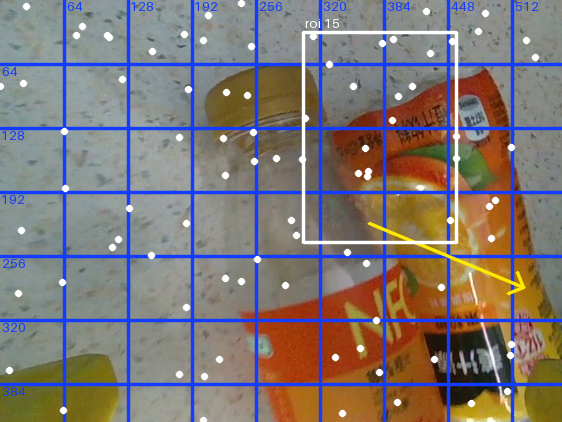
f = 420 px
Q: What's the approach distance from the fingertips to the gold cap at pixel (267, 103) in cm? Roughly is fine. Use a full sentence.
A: The forward distance from the fingertips along the tool axis to the gold cap at pixel (267, 103) is 6 centimeters.
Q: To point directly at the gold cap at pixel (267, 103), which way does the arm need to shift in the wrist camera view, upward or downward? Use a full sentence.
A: For pointing at the gold cap at pixel (267, 103), the required shift in the wrist image is up.
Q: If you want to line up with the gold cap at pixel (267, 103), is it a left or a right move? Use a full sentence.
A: To grasp the gold cap at pixel (267, 103), the jaws have to slide left.
